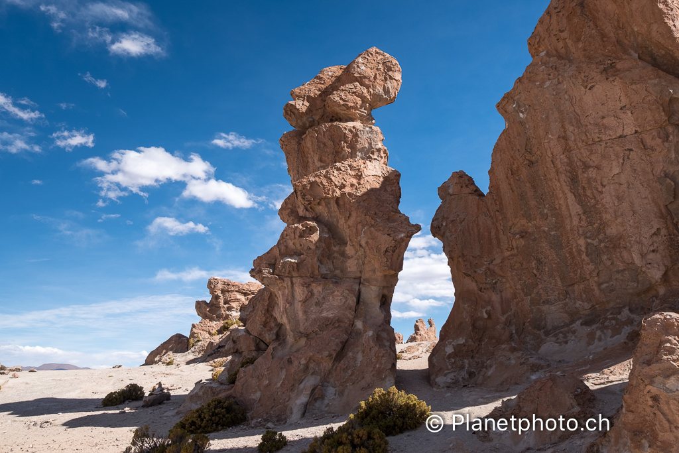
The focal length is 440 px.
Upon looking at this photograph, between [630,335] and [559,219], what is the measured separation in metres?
3.85

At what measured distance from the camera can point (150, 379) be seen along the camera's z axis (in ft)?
69.9

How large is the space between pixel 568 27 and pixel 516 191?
199 inches

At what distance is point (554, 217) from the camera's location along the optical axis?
13.7 meters

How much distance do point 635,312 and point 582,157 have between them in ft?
14.8

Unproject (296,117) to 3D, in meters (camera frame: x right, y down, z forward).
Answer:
(-1.74, -4.39, 17.86)

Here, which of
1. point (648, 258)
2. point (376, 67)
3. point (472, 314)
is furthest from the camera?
point (376, 67)

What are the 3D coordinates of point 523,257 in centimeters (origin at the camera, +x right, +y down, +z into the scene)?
(589, 98, 1424)

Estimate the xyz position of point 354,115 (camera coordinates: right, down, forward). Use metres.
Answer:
(0.56, -4.21, 16.81)

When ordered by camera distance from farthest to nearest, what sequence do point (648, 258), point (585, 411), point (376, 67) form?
point (376, 67) → point (648, 258) → point (585, 411)

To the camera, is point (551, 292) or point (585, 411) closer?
point (585, 411)

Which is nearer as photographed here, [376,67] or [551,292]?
[551,292]

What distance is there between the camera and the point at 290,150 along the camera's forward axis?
17.8m

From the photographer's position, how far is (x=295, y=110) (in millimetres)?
17688

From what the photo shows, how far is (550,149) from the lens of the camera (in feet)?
43.9

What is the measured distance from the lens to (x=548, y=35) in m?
13.7

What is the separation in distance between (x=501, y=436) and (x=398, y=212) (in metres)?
7.73

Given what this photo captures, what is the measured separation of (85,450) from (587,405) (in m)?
10.9

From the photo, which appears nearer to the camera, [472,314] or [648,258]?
[648,258]

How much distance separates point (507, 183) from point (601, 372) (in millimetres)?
6519

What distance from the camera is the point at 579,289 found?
13.2 m

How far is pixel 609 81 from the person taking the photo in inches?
491

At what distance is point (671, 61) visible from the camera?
1230cm
